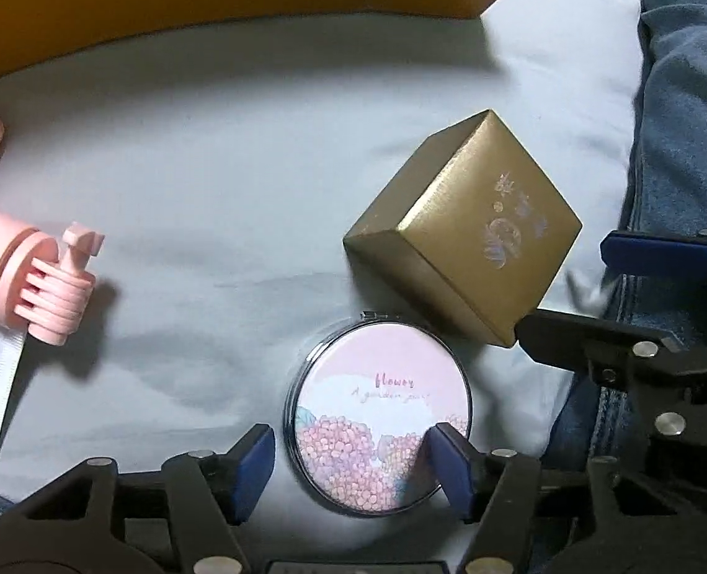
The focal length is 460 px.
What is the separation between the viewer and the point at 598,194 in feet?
0.717

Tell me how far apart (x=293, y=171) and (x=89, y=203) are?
0.235 ft

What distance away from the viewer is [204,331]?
141mm

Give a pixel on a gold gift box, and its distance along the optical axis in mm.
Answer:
[468,276], 135 mm

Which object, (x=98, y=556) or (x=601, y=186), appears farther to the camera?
(x=601, y=186)

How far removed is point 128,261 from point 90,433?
57mm

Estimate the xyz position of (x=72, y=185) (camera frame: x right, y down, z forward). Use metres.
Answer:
(-0.095, -0.036, 0.132)

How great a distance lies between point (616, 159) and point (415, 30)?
5.54 inches

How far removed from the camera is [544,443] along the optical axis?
0.183 m

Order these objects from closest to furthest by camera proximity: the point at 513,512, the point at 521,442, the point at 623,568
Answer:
1. the point at 623,568
2. the point at 513,512
3. the point at 521,442

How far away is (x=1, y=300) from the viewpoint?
94 mm

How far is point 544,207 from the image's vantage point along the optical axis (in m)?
0.147

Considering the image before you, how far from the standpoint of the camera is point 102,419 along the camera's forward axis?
0.416 feet

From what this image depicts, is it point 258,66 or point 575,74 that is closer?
point 258,66

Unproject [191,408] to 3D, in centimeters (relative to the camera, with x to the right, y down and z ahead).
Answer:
(-5.2, 3.8, 13.7)

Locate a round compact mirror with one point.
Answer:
(381, 406)

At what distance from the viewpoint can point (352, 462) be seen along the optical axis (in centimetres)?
14.0

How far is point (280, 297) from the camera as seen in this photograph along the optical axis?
0.151 meters

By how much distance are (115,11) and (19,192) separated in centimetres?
7.2
